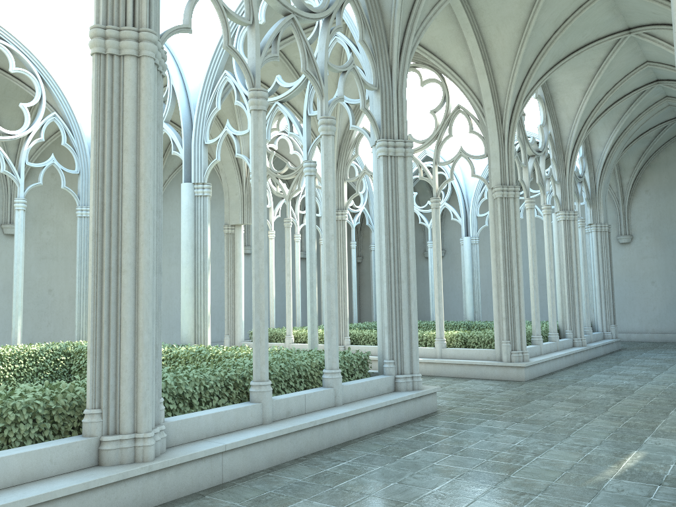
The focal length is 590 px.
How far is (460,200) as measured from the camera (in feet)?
73.4

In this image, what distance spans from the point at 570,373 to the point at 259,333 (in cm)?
910

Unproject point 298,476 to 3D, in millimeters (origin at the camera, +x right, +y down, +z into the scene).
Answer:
(-371, 2112, 5533)

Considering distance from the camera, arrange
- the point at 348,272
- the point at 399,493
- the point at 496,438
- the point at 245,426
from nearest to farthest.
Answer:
the point at 399,493 → the point at 245,426 → the point at 496,438 → the point at 348,272

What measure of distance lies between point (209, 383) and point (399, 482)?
225 cm

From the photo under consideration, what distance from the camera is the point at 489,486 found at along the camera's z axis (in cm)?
512

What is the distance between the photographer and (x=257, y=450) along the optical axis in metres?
5.76

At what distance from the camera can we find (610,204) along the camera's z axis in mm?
23182

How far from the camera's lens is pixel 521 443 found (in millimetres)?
6662

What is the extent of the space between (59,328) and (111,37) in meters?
14.5

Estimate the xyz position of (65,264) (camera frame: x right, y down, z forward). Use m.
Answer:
(-8.26, 0.33, 17.75)

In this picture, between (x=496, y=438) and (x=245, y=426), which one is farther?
(x=496, y=438)

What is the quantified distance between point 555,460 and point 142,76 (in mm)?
5398

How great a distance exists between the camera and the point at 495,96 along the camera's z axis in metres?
12.5

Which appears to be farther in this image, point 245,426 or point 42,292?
point 42,292

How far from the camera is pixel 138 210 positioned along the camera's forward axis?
16.5 ft

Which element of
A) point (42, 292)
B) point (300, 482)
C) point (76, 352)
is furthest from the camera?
point (42, 292)

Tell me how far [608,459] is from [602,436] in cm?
109

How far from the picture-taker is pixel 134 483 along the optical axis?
4.66 metres

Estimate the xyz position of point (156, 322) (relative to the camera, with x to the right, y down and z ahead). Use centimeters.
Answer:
(-162, 62, 524)

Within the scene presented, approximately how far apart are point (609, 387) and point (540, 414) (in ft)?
10.8

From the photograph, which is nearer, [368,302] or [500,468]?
[500,468]

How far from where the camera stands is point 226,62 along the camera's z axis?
11.5 metres
